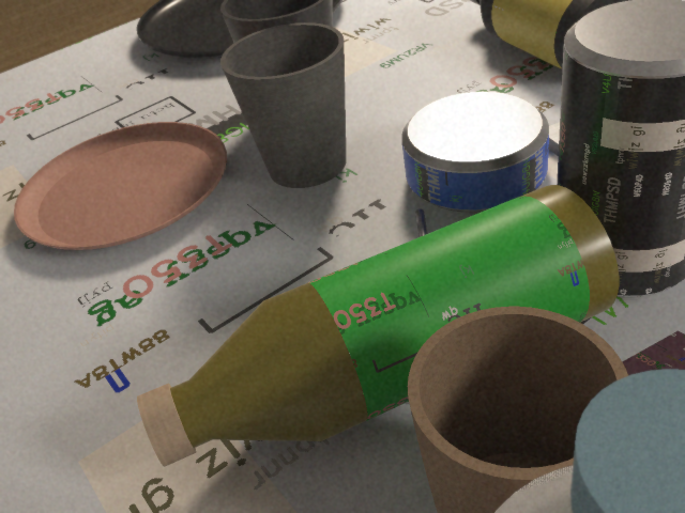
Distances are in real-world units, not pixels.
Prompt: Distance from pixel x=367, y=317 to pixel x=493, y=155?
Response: 15.5cm

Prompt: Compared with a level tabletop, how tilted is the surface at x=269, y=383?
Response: 49 deg

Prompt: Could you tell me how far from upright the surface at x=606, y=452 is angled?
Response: 90 deg

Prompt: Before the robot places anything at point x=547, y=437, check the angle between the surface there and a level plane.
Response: 85 deg

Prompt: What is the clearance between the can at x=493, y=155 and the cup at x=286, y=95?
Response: 3.9cm

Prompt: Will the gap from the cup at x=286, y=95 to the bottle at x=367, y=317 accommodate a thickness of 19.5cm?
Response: No

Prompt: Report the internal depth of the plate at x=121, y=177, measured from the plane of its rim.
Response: 0.9cm

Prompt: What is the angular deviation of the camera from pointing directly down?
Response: 50 deg

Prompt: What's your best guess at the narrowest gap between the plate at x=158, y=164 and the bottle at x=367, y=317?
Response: 13.9cm

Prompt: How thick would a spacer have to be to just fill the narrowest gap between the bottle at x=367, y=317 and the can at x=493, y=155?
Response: 4.5cm

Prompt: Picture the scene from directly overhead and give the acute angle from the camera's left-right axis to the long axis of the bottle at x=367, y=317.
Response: 23 deg

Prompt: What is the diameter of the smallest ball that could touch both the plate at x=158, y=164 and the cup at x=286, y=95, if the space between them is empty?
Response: 2.5cm

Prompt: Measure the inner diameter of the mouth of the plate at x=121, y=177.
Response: 14.1cm

